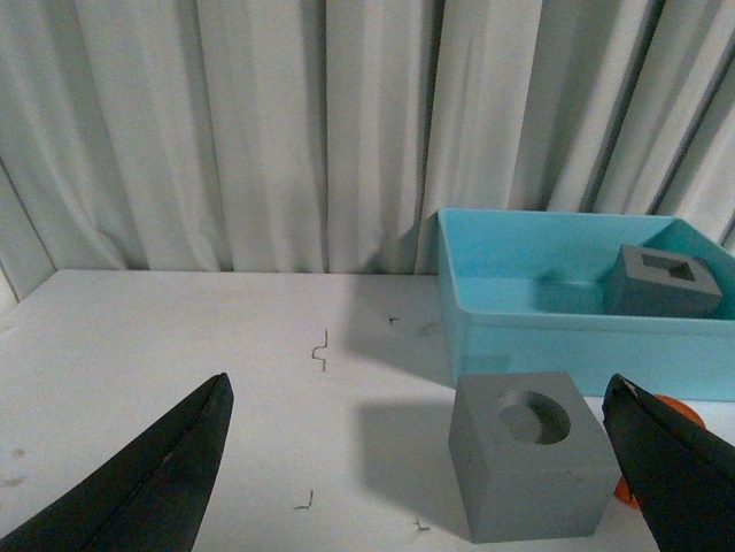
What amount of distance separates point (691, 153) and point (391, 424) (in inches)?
19.65

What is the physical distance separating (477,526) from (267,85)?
0.464m

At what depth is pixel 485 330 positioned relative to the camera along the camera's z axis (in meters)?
0.409

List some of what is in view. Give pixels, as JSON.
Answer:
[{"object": "blue box", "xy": [551, 339]}]

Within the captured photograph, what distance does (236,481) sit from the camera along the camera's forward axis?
37.4 centimetres

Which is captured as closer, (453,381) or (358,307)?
(453,381)

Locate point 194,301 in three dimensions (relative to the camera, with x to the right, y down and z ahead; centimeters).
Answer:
(-22.3, 2.5, 59.0)

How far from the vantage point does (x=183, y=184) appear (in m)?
0.565

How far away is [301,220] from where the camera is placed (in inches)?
23.66

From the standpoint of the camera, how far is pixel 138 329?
54.1cm

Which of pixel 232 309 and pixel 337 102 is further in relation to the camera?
pixel 232 309

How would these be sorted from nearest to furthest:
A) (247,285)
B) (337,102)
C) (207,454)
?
(207,454) → (337,102) → (247,285)

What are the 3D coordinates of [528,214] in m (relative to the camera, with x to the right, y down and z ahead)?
(0.211, -0.089, 0.597)

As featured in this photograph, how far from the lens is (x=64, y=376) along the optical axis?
474 millimetres

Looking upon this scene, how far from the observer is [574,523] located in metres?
0.324

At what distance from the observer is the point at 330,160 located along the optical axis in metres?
0.547

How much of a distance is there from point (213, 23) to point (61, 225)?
34.2cm

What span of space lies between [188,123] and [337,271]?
0.267 m
